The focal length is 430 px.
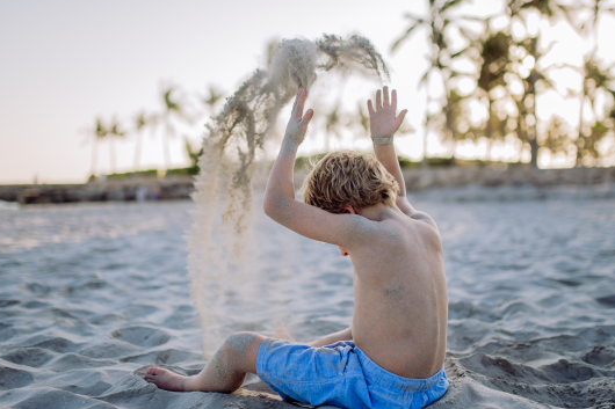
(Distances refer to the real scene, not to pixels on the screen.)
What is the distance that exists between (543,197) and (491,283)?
1427 centimetres

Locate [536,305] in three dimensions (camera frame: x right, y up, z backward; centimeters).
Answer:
(184, -81, -343)

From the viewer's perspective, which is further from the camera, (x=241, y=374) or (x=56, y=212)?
(x=56, y=212)

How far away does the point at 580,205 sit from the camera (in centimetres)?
1329

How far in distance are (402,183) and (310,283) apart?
2199mm

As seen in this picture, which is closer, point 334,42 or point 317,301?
point 334,42

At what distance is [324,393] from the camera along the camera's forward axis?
1.76m

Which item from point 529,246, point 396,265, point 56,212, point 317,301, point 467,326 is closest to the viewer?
point 396,265

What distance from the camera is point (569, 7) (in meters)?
22.8

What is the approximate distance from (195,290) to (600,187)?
62.8ft

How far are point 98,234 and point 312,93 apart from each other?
7415 millimetres

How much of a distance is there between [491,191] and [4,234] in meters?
17.1

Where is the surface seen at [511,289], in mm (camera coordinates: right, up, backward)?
(1873, -779, -3937)

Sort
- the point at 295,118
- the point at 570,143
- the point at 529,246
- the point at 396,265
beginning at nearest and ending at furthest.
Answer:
1. the point at 396,265
2. the point at 295,118
3. the point at 529,246
4. the point at 570,143

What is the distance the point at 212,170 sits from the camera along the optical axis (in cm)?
268

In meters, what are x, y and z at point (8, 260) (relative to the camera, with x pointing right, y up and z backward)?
(-3.71, -0.69, -5.37)

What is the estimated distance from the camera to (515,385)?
2.09 meters

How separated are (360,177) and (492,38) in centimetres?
2630

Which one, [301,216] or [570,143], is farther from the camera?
[570,143]

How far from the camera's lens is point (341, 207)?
1.88 meters

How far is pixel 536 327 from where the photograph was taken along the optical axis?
9.72 feet

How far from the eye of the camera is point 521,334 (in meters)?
2.87

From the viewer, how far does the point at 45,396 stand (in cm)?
188
